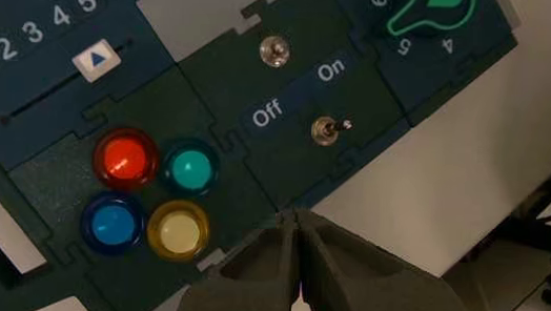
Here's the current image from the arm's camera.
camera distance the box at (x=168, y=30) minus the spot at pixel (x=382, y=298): 155 mm
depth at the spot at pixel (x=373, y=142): 275 mm
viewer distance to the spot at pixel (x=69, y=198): 225 mm
